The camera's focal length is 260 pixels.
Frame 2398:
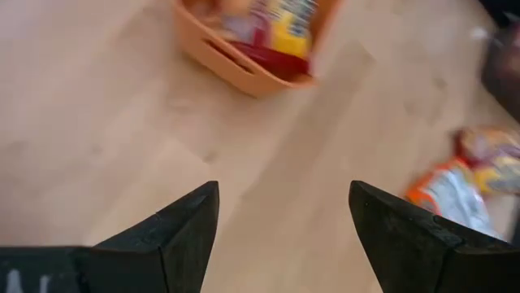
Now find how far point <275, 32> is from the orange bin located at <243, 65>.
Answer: 0.050 meters
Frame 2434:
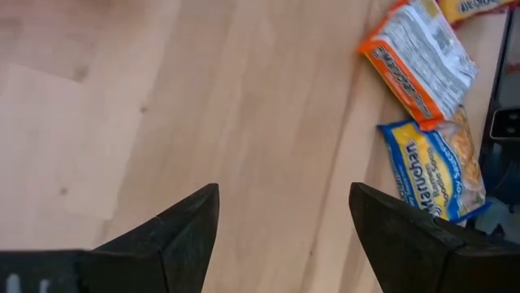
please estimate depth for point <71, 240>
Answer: 0.197 meters
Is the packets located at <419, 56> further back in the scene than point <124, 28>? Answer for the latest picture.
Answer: yes
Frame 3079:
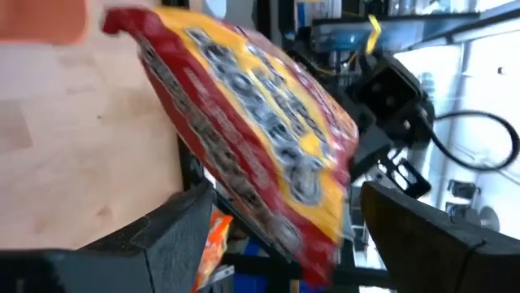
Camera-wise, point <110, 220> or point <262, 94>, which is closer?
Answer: point <262, 94>
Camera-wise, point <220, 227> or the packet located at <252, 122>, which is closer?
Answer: the packet located at <252, 122>
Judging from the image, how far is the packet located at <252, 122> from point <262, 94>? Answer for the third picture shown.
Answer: 0.022 meters
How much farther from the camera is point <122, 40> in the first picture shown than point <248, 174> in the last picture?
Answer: 0.136 meters
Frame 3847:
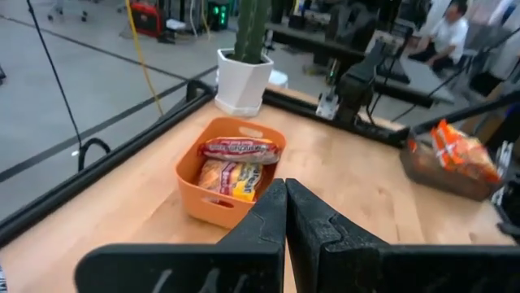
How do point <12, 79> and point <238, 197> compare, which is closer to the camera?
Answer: point <238, 197>
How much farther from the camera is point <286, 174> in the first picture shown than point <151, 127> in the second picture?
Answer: 0.069 meters
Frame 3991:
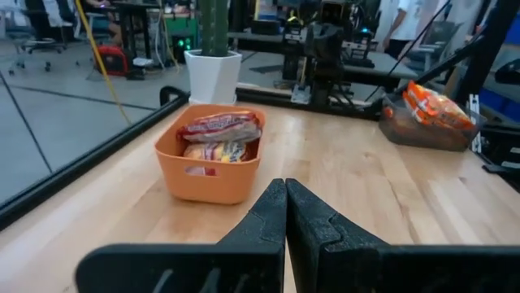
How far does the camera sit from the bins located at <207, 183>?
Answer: 0.347 meters
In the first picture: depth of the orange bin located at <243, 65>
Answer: 0.220 meters
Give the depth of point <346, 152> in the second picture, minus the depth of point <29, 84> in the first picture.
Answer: 0.078 meters
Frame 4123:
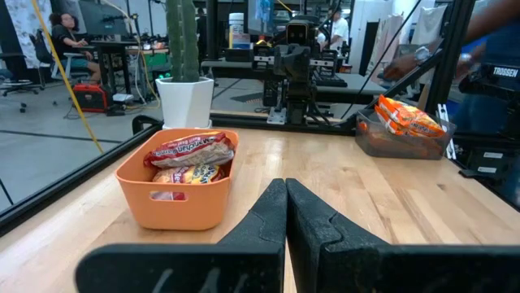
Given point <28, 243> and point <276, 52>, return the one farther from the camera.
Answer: point <276, 52>
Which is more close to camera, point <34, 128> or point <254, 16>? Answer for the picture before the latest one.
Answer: point <254, 16>
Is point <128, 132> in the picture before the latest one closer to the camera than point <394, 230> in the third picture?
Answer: no
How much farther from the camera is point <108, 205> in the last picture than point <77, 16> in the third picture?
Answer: 0.158 meters
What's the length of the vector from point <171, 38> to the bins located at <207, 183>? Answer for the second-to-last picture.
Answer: 5.216 meters
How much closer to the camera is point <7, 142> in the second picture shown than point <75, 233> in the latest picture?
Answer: 0.149 meters
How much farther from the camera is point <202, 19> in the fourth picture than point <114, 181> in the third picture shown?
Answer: 4.238 meters
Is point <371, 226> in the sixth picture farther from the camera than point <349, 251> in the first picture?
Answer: yes
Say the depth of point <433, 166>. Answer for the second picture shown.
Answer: 0.290 meters
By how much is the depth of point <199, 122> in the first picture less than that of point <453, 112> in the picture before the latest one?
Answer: 0.316 meters
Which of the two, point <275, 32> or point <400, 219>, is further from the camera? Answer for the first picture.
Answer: point <275, 32>
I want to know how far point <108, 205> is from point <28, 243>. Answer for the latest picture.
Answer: 0.098 meters
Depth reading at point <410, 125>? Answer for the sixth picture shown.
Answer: 0.580 meters
